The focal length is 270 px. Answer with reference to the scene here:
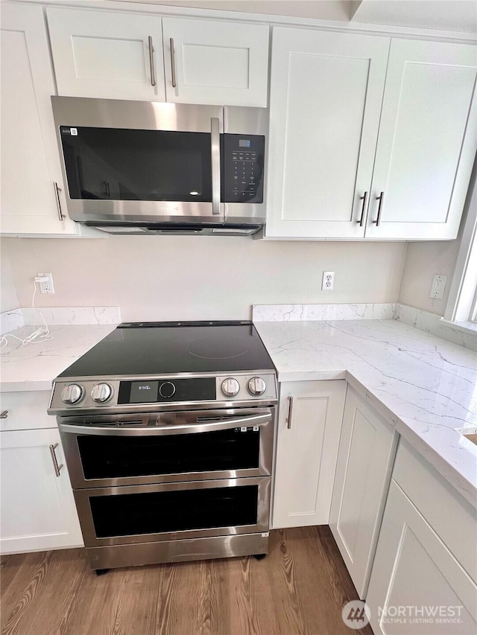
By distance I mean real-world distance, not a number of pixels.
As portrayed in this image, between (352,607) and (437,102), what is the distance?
7.17 ft

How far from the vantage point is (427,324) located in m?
1.53

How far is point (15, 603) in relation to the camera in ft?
3.71

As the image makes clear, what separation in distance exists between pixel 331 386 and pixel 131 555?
1.14 m

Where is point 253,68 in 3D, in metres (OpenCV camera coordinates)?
(0.06, -1.01, 1.09)

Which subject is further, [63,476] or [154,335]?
[154,335]

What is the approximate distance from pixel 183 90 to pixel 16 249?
1200 millimetres

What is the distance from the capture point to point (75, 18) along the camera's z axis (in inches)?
39.7

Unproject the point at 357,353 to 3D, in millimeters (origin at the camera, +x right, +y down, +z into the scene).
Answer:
(543, 167, 1237)

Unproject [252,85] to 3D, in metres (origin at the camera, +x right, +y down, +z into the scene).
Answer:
(0.06, -0.95, 1.11)

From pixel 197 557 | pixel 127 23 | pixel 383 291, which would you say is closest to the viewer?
pixel 127 23

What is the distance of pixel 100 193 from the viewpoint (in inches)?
43.8

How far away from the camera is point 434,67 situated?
3.79 feet

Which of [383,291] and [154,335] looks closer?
[154,335]

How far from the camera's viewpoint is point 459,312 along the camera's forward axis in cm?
138

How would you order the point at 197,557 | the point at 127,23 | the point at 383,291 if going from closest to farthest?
1. the point at 127,23
2. the point at 197,557
3. the point at 383,291

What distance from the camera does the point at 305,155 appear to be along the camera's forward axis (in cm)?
120

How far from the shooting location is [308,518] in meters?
1.31

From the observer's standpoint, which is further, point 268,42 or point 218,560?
point 218,560

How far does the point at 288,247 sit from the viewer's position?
1.62 m

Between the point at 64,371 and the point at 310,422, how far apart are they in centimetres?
103

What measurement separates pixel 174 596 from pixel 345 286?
1.77 meters

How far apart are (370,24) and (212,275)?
1277 millimetres
